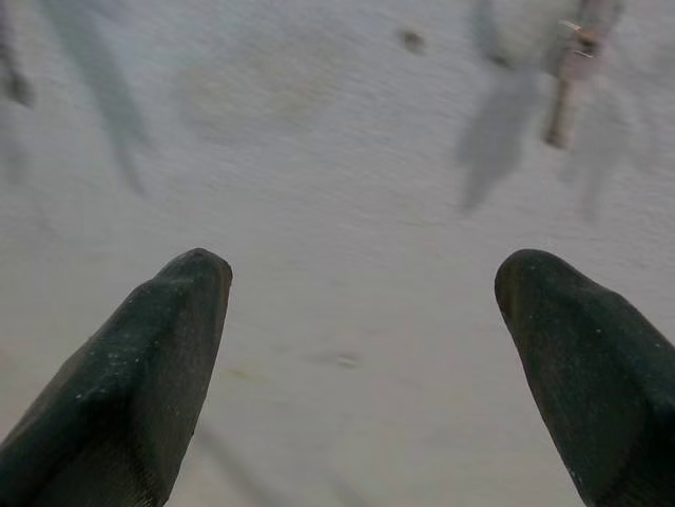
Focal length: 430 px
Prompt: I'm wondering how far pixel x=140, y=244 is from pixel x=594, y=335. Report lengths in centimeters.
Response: Approx. 21.3 cm

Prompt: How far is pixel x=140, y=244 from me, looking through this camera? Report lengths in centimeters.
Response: Approx. 22.4 cm

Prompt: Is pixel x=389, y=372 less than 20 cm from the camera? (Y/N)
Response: N

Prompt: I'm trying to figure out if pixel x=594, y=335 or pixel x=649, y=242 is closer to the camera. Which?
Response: Pixel x=594, y=335

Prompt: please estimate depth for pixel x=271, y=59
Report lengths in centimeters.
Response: Approx. 16.3 cm

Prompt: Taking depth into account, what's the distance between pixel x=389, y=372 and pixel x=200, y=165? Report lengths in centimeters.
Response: Approx. 15.8 cm

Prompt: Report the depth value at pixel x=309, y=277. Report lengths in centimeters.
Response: Approx. 22.4 cm

